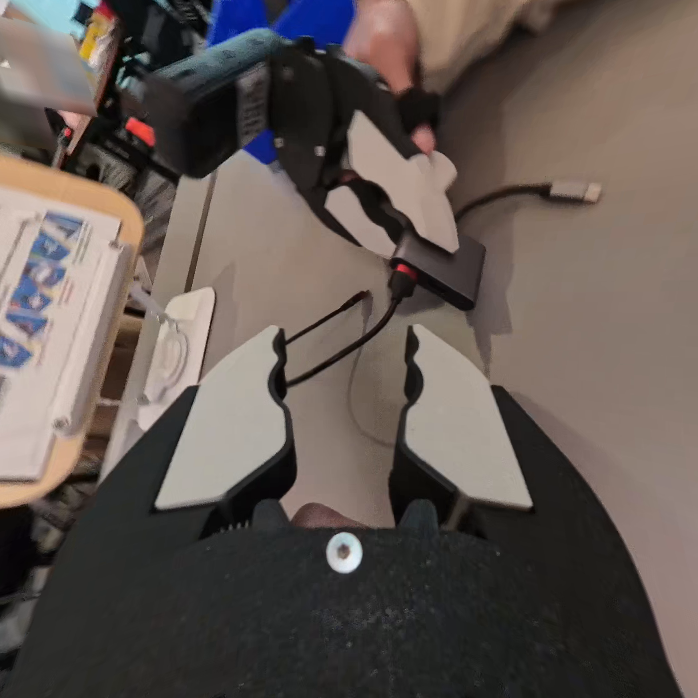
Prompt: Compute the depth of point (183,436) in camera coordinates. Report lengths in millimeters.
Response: 74 mm

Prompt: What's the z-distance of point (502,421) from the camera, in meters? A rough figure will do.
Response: 0.08 m

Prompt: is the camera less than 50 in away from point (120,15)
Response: no

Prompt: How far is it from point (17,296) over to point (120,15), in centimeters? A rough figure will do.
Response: 281 cm

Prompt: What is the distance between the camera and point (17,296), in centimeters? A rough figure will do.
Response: 29 cm

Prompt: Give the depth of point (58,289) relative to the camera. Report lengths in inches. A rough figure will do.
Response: 12 in

